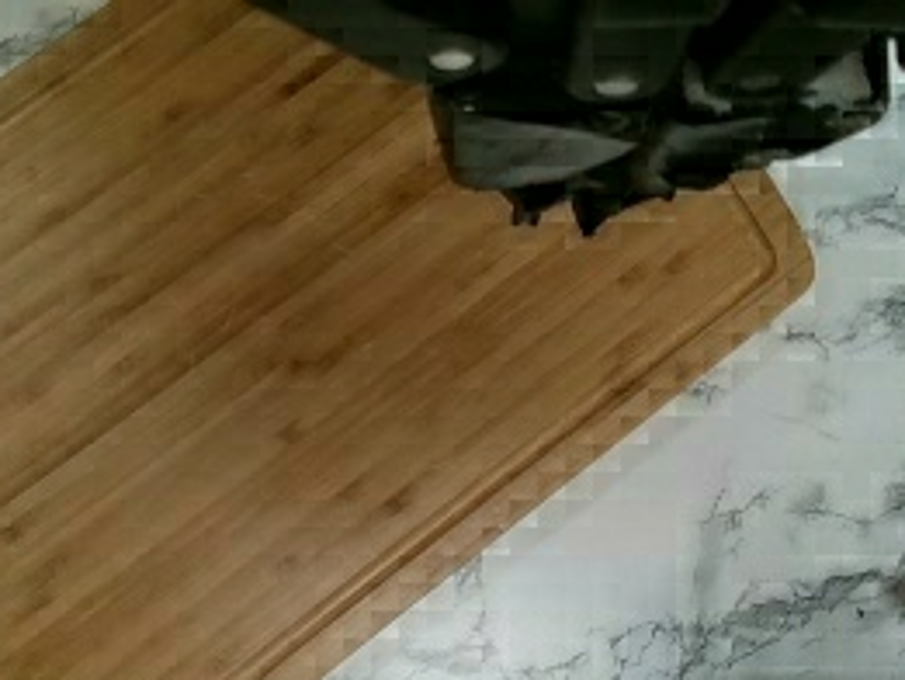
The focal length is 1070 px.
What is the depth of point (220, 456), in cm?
44.8
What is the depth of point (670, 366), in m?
0.452
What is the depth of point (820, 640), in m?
0.453
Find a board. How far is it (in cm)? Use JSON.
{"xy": [230, 431], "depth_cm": 45.0}
